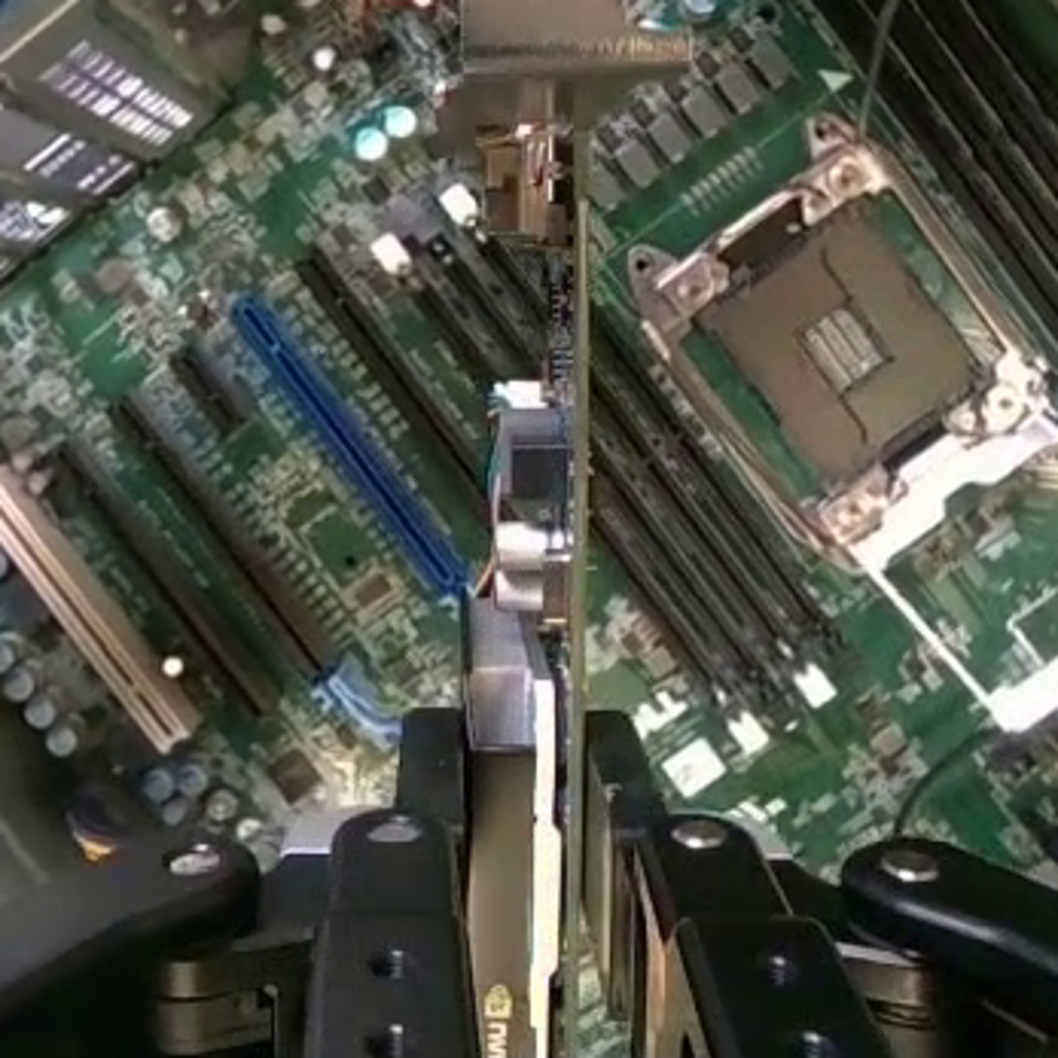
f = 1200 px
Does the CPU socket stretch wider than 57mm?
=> Yes
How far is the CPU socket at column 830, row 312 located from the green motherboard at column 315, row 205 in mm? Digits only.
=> 133
